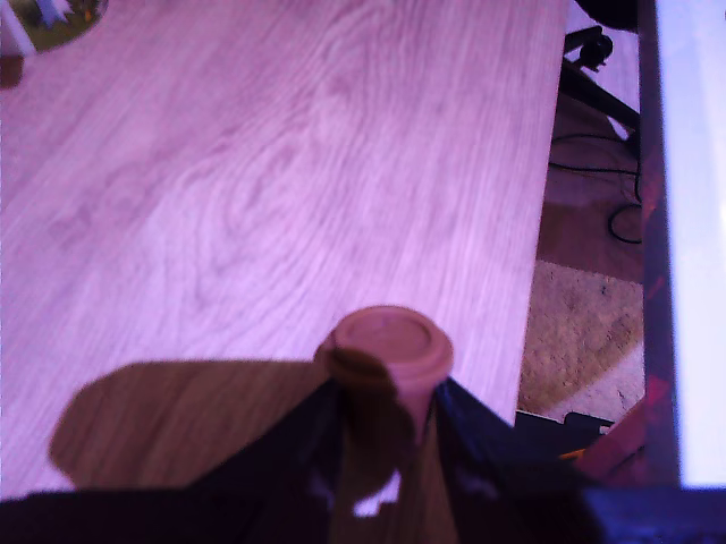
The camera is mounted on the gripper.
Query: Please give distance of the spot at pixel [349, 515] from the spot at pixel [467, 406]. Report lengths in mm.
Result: 51 mm.
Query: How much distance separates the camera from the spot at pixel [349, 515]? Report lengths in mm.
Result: 135 mm.
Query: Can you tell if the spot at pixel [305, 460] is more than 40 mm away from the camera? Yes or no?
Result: Yes.
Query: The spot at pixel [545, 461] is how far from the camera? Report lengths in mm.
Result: 87 mm.
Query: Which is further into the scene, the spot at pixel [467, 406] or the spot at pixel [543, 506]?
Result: The spot at pixel [467, 406].
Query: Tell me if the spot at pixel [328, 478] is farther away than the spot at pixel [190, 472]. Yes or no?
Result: No.
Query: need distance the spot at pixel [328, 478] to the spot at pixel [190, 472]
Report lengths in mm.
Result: 49 mm.
